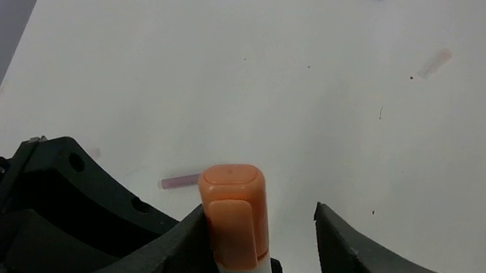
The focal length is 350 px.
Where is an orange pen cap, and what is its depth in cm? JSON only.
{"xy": [234, 188], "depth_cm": 11.9}
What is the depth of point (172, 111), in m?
0.408
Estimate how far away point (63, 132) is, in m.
0.448
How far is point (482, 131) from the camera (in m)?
0.313
